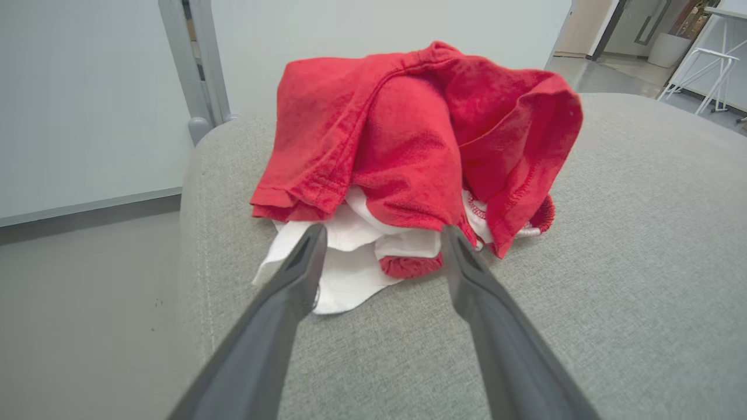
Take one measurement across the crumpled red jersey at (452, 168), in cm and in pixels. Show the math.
Actual span ≈ 21.4 cm
Endpoints: (253, 195), (569, 153)
Span in the image = sqrt((569 - 253)^2 + (195 - 153)^2) = 319 px
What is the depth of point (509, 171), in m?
0.184
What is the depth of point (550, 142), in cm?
17.0
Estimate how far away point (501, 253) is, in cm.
20.1
